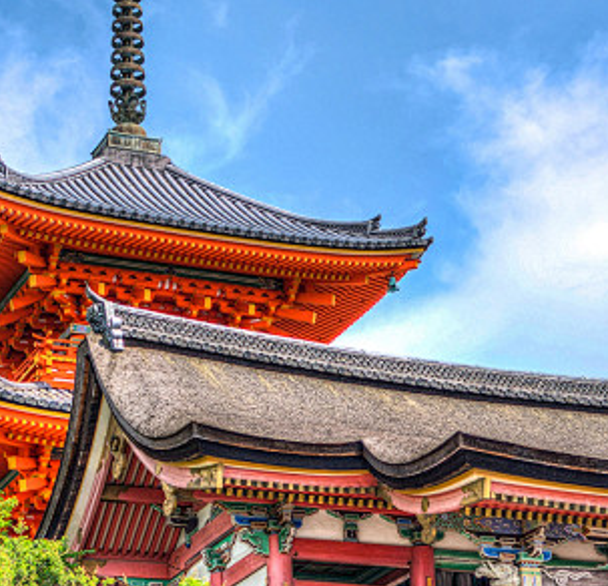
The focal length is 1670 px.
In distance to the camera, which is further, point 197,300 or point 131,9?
point 131,9

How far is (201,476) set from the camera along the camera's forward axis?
20840mm

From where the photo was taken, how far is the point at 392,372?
88.9ft

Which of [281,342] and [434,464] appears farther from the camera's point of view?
[281,342]

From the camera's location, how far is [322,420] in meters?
24.0

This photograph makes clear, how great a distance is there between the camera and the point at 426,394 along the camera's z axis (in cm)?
2708

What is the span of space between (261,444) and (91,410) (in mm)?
4163

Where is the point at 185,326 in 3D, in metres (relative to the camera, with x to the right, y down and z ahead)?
(-1.85, 0.52, 26.18)

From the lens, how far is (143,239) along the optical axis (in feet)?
111

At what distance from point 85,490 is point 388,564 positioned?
4.80 metres

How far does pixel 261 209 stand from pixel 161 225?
19.3ft

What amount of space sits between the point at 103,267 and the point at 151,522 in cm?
1077

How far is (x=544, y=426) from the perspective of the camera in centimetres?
2697

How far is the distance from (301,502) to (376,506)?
3.60 ft

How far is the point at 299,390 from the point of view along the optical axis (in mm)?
25515

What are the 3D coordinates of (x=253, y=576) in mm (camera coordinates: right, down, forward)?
(-664, 3759, 22073)

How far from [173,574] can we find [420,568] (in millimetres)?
4240

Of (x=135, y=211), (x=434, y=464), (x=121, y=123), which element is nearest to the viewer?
(x=434, y=464)

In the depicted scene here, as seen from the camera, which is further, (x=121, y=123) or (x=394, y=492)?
(x=121, y=123)

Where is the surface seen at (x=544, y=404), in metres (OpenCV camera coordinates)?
(4.08, 1.89, 28.16)

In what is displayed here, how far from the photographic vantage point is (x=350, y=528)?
2226cm

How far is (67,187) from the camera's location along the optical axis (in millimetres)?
35802

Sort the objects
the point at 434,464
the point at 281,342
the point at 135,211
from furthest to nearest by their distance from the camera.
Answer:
1. the point at 135,211
2. the point at 281,342
3. the point at 434,464
